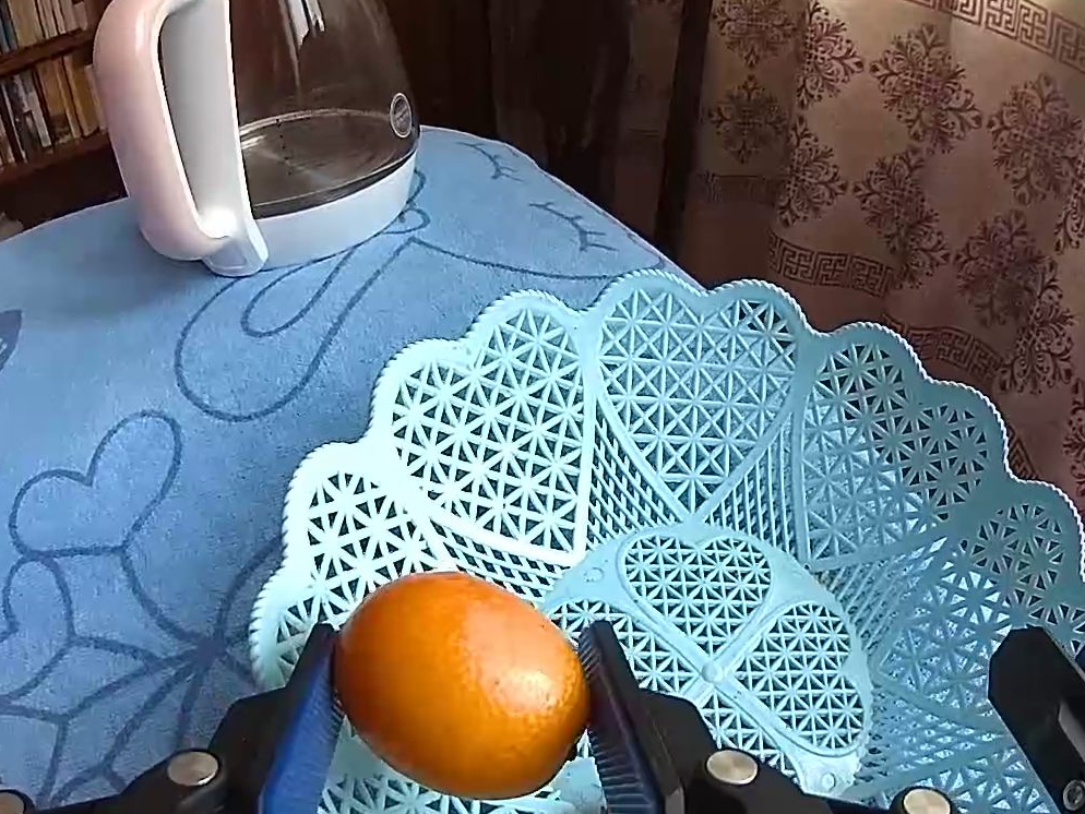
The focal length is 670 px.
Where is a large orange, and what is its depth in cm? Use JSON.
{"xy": [458, 681], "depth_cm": 9.7}
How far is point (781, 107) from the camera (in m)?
0.807
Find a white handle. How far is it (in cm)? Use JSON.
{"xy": [198, 178], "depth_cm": 26.6}
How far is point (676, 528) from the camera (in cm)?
20.4
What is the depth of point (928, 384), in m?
0.172
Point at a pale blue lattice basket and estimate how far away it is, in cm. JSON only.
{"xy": [805, 533], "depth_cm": 19.6}
